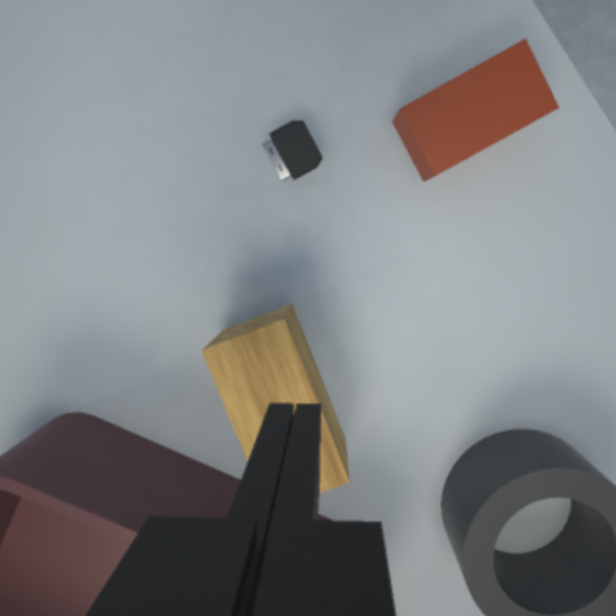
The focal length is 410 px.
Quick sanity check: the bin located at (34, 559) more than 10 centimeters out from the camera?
yes
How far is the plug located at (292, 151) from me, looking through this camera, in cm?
25.3 centimeters
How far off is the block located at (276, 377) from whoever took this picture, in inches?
9.5 inches
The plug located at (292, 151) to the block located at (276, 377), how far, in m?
0.141 meters
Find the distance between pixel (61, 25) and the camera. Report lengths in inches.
10.1 inches
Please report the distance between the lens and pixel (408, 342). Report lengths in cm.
28.5 centimeters
